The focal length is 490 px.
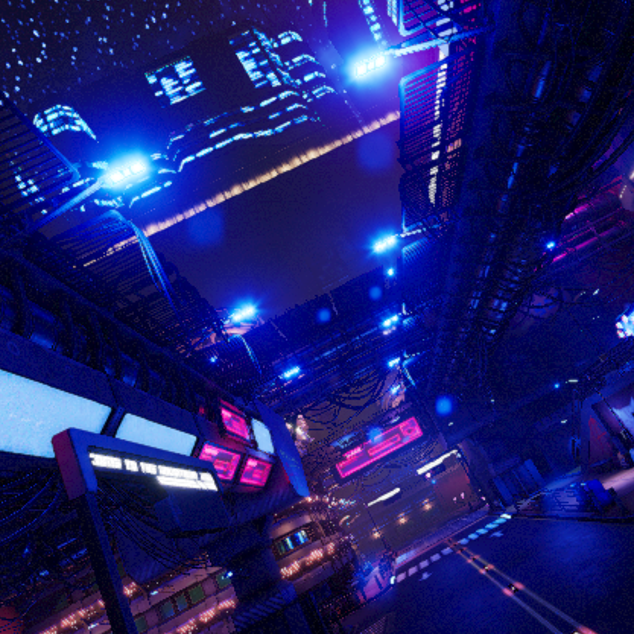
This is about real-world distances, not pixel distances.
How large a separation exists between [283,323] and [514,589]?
75.3 ft

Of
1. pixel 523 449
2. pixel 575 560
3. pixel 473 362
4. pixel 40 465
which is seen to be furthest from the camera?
pixel 523 449

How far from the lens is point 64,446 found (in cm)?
703

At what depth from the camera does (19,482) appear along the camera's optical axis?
9.87 metres

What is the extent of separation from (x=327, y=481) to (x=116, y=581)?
60941 millimetres

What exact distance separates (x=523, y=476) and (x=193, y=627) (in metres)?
30.2

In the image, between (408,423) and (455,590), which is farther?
(408,423)

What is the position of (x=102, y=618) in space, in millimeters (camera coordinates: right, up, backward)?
(-16995, -24441, -39850)

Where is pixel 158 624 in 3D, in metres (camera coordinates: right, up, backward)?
(-12.36, -24.63, -38.80)

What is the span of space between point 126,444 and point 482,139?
12.3 m

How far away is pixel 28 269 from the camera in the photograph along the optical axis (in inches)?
458

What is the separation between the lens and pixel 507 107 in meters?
12.6

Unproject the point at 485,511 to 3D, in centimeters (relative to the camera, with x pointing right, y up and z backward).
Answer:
(1873, -2152, -5014)

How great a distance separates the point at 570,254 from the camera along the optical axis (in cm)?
3660

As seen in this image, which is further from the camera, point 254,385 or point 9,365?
point 254,385

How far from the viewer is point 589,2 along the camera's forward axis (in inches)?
399

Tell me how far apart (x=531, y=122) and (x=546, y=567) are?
15.4 m

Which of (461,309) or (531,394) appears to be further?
(531,394)

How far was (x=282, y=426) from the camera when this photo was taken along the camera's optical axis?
1264 inches

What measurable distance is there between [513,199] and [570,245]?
24738 millimetres

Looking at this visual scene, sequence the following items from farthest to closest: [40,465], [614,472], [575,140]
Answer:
[614,472] > [575,140] > [40,465]

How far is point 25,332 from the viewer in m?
10.6

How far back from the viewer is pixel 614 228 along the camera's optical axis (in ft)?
121
